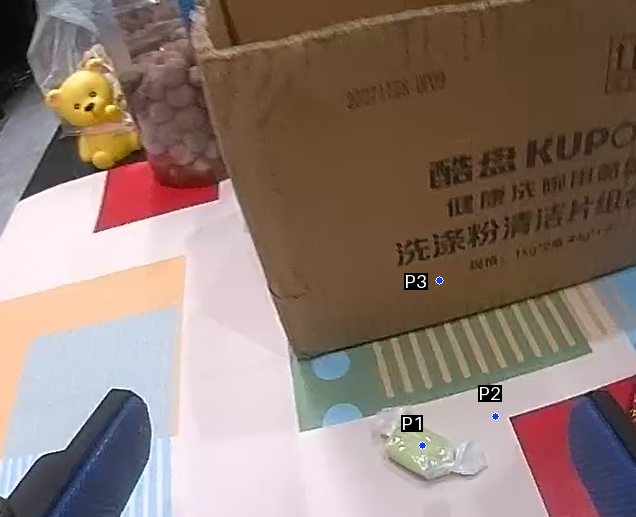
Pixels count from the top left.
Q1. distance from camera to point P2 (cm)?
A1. 21.5 cm

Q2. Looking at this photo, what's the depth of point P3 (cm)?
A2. 23.2 cm

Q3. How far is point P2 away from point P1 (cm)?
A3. 3.5 cm

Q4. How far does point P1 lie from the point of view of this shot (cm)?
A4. 20.5 cm

